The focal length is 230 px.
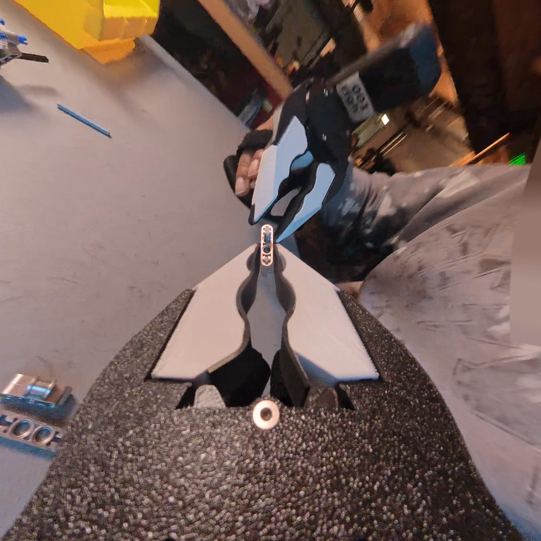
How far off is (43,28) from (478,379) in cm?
57.0

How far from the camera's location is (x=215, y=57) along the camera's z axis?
528 mm

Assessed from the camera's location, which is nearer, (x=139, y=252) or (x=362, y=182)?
(x=139, y=252)

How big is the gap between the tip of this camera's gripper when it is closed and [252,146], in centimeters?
13.0

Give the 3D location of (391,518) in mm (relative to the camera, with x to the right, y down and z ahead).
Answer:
(21, 42, 39)

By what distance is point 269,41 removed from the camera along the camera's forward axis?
3.67 meters

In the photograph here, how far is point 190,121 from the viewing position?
381mm

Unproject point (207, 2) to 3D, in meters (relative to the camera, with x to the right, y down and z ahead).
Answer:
(-0.120, -0.511, 0.433)

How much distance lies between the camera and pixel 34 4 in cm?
23.6

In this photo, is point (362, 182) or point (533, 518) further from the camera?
point (362, 182)

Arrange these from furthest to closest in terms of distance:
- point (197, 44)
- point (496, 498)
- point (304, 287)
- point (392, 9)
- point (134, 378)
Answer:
point (392, 9), point (197, 44), point (496, 498), point (304, 287), point (134, 378)

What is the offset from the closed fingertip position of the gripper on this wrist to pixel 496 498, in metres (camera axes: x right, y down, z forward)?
(0.165, 0.182, 0.013)

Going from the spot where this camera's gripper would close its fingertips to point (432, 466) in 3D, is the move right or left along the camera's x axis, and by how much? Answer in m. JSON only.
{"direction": "right", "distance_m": 0.032}

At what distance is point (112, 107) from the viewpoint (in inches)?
10.10

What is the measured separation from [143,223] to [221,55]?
0.56 metres

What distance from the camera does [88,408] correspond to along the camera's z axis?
0.06 meters

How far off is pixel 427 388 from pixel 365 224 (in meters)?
0.42

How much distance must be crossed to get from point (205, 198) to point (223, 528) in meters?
0.29

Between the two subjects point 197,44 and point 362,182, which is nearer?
point 362,182

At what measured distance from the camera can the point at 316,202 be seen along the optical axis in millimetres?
214

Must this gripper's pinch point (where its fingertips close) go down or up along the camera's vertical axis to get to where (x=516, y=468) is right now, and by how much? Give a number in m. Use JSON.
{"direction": "down", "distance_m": 0.161}

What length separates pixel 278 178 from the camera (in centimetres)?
18.5

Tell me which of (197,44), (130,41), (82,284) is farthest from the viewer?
(197,44)

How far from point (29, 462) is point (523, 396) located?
320mm

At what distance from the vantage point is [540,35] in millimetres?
2908

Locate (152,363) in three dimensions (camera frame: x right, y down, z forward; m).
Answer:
(-0.035, 0.028, 0.067)
